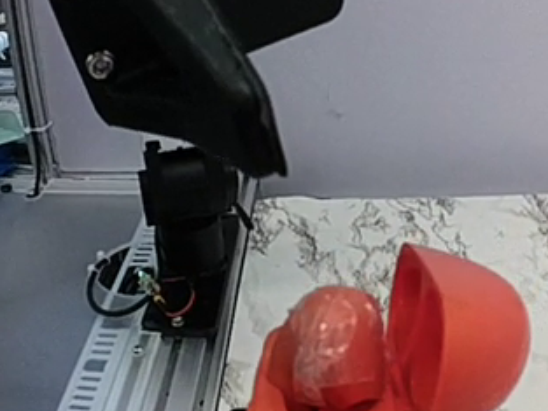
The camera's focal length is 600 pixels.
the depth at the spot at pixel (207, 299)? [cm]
55.7 centimeters.
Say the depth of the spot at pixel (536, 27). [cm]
67.2 centimeters.
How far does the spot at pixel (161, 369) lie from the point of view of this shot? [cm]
49.5 centimeters.
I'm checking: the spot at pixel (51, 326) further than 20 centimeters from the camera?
Yep.
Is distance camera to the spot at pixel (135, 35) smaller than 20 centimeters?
Yep.
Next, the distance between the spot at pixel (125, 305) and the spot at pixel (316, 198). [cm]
32.4 centimeters.
